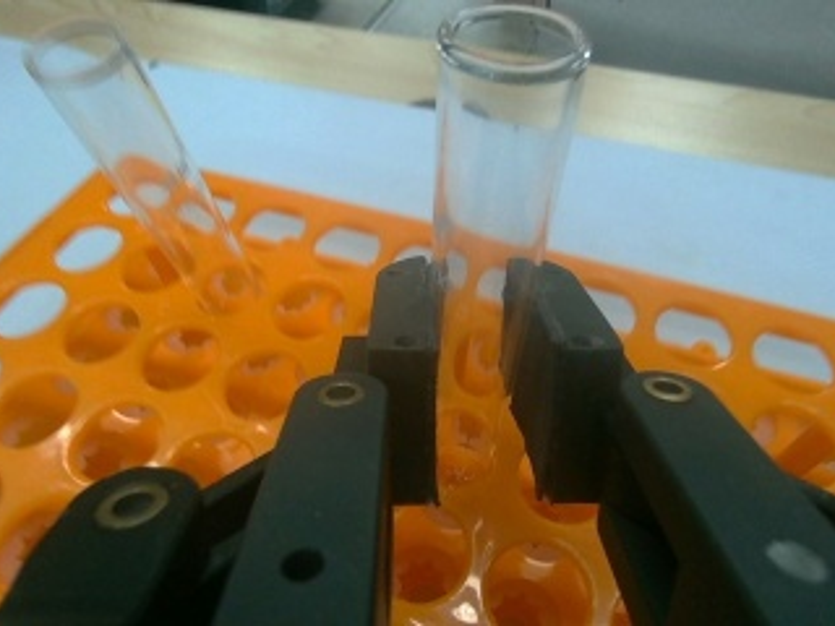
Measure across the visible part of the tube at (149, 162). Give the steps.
Real span ≈ 1.4 cm
Edges: (116, 187), (179, 140)
Span in the image = √((179 − 116)² + (187 − 140)²) = 79 px
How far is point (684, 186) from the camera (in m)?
0.238
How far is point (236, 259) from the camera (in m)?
0.132
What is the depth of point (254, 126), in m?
0.269
